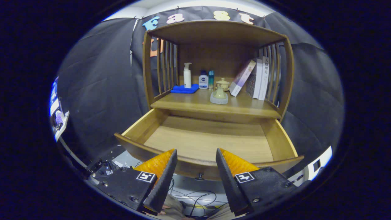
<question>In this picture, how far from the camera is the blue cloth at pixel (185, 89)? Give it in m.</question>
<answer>0.542</answer>
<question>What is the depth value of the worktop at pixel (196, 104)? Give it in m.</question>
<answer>0.381</answer>
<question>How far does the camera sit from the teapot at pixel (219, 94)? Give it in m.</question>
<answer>0.382</answer>
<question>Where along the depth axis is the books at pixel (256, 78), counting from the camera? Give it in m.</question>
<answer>0.397</answer>
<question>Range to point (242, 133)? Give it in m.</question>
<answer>0.374</answer>
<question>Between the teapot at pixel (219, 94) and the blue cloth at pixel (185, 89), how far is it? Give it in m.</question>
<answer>0.231</answer>
